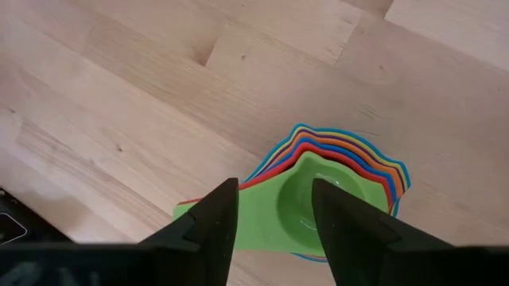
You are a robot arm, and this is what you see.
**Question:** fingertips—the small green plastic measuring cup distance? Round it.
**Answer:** About 2 in

